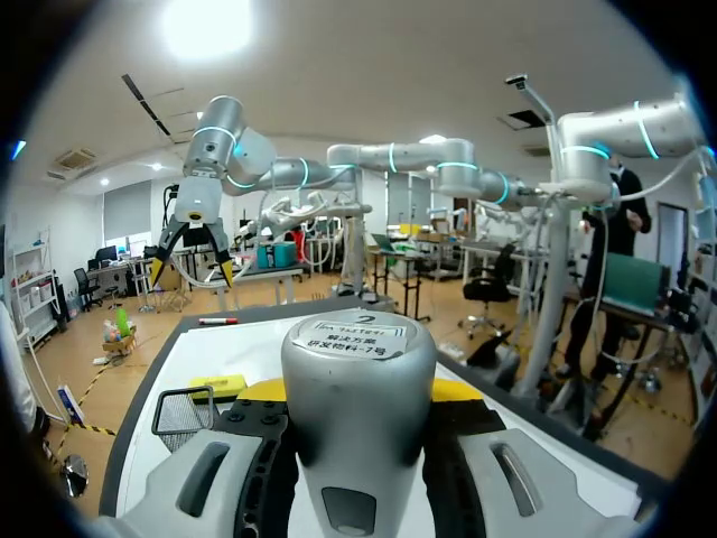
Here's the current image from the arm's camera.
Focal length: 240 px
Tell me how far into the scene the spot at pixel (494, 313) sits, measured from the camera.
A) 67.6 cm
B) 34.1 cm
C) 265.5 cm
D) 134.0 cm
C
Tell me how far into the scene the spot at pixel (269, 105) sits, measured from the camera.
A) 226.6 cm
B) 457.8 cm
A
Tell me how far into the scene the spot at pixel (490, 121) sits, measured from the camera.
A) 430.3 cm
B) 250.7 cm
B
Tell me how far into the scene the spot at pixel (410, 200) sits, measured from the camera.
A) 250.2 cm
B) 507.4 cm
B
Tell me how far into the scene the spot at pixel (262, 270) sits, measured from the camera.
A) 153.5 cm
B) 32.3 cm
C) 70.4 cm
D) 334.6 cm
A
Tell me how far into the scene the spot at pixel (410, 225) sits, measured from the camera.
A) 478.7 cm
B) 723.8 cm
A
